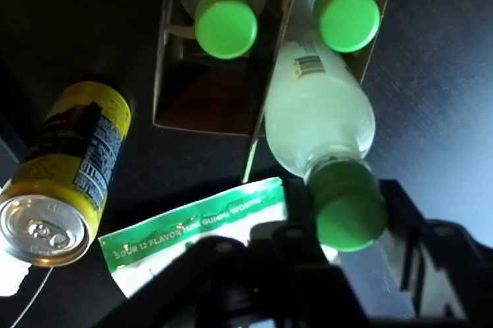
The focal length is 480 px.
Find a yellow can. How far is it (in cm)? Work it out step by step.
Position in the image: (51, 200)
Edge pixels: (27, 151), (106, 197)
Size in the image = √((106 - 27)² + (197 - 151)²) = 91 px
Real size ≈ 5.4 cm
Distance = focal length · real size / size in the image = 480 · 5.4 / 91 = 28.5 cm
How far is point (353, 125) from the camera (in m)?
0.190
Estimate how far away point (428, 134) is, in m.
0.429
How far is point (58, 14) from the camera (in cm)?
35.3
